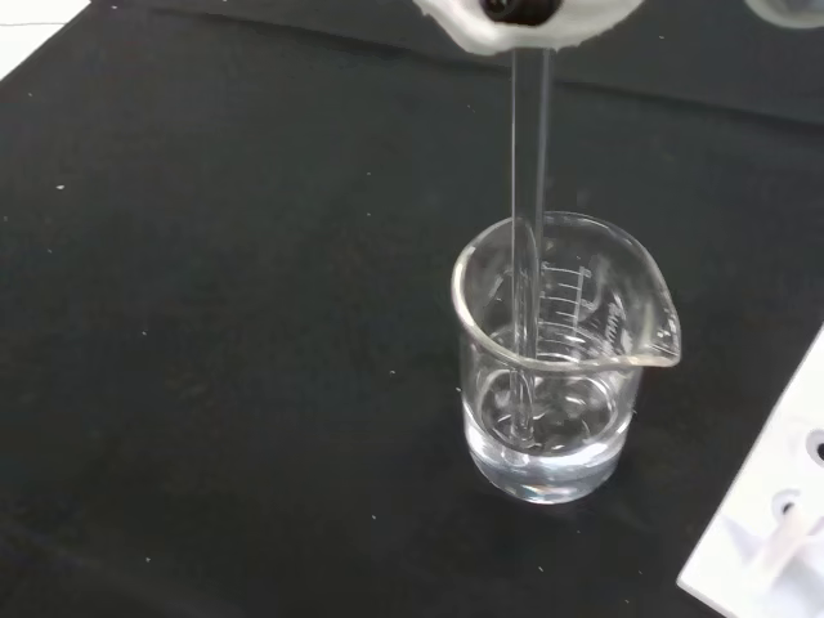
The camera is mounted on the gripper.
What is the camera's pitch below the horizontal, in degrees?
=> Approx. 52°.
